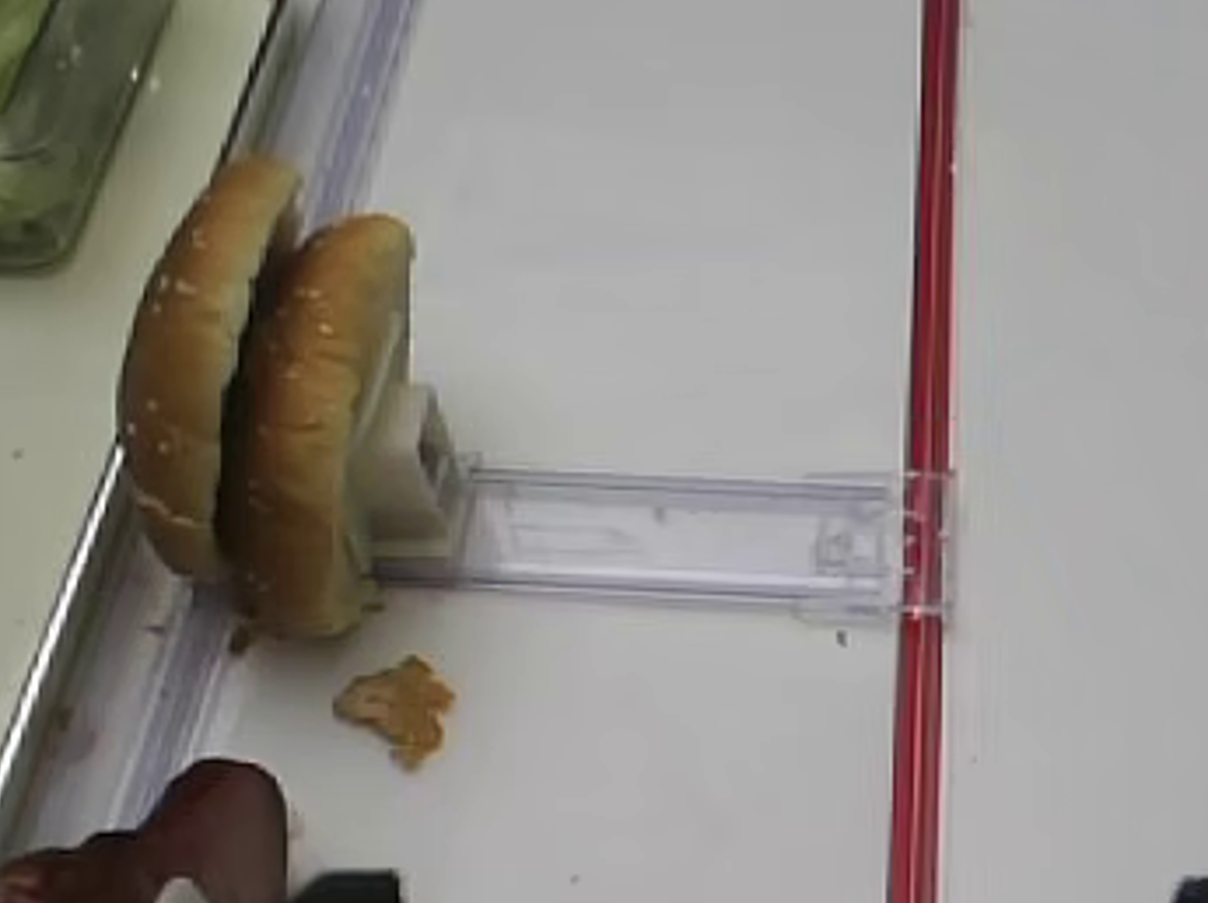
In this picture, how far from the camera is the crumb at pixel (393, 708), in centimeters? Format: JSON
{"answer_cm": 38}
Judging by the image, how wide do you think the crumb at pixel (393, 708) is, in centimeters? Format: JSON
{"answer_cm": 2}
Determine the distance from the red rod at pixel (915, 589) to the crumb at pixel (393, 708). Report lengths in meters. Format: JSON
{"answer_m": 0.12}
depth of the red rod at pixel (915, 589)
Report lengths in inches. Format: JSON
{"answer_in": 16}
